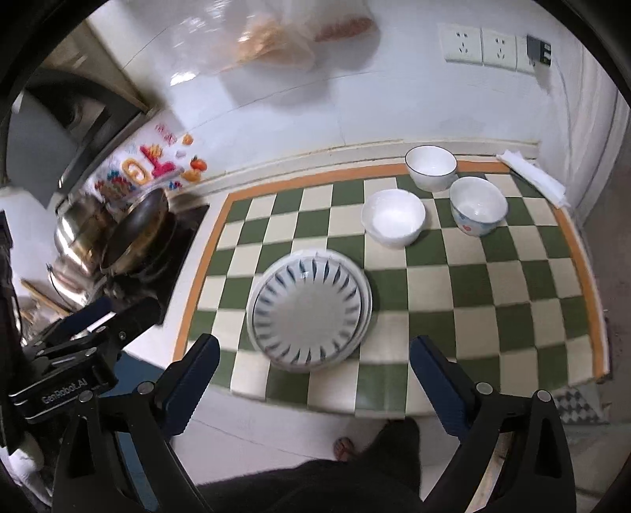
From the camera, how far is point (340, 139)? Tell me briefly.
52.5 cm or so.

How far away from the viewer does point (364, 367) sit? Tell me briefly.
Roughly 33.1 cm from the viewpoint.

Point (209, 104) closer than 100 cm to the lens?
yep

From where this photo was taken, how far away is point (157, 361)? Tell me briefly.
Its depth is about 45.5 cm.

Compare the depth of point (232, 450) and point (466, 341); which is closer to the camera? Tell me briefly.
Closer: point (466, 341)

Can you tell how far point (215, 205) is from the camera? Tell me briefly.
The depth is 66.9 cm.

